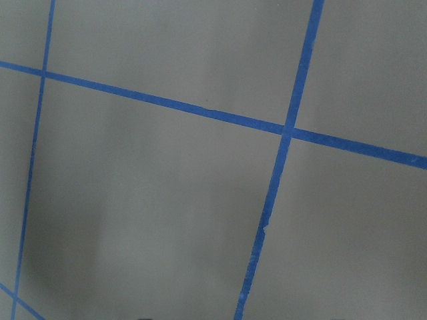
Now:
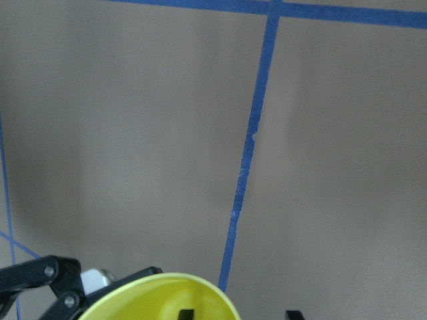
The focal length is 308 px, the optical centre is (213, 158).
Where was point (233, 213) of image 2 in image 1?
[241, 295]
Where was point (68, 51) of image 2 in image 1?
[107, 136]
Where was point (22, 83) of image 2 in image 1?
[58, 155]
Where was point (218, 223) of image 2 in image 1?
[226, 303]
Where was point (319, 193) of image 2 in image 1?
[320, 285]
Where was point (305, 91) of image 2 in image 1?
[310, 197]
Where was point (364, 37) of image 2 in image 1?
[358, 163]
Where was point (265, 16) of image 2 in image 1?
[280, 135]
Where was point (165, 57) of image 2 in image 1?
[193, 154]
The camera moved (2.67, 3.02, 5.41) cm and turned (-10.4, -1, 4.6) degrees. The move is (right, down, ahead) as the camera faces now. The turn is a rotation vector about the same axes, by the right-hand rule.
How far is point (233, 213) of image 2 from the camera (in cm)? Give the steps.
In image 1: (241, 295)
Lens distortion: small
Corrected for the turn = (241, 295) rotated by (10.4, 1, -4.6) degrees = (253, 230)
Disparity in x = 253 - 233 = 20 px
Pixels from centre = 253 - 213 = 40 px
Depth = (focal length * move right - pixels from centre * move ahead) / disparity = (308 * 2.67 - 40 * 5.41) / 20 = (822.36 - 216.4) / 20 = 605.96 / 20 = 30.3 cm
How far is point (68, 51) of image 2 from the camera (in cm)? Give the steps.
In image 1: (107, 136)
Lens distortion: small
Corrected for the turn = (107, 136) rotated by (10.4, 1, -4.6) degrees = (106, 87)
Disparity in x = 106 - 68 = 38 px
Pixels from centre = 106 - 213 = -107 px
Depth = (focal length * move right - pixels from centre * move ahead) / disparity = (308 * 2.67 - (-107) * 5.41) / 38 = (822.36 - (-578.87)) / 38 = 1401.23 / 38 = 36.9 cm
